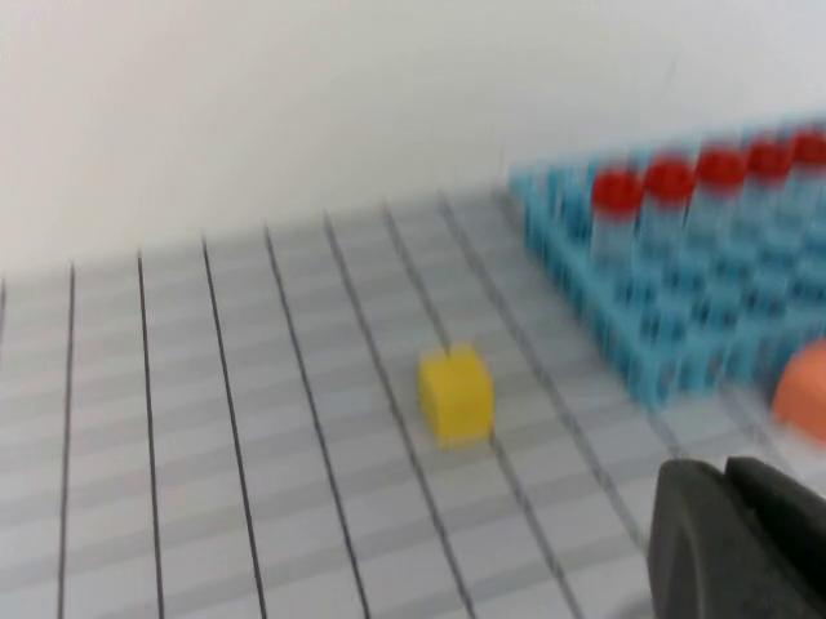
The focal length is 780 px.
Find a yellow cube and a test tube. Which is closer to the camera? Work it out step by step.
Yellow cube: pixel (454, 379), depth ≈ 47.9 cm
Test tube: pixel (617, 192), depth ≈ 53.0 cm
Depths: 47.9 < 53.0
Closer: yellow cube
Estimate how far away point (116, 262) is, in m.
0.64
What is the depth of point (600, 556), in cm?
42.3
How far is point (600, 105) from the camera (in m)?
0.67
